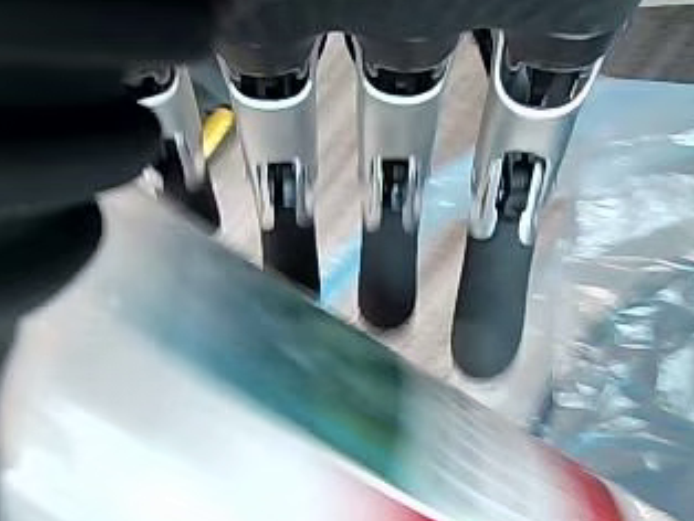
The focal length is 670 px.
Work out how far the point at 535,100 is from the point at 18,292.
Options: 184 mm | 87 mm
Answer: 87 mm
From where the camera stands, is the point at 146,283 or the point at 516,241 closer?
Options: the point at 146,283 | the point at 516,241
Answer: the point at 146,283
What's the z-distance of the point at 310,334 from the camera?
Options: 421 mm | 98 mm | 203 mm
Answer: 98 mm
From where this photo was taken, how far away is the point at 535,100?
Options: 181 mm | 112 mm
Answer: 112 mm
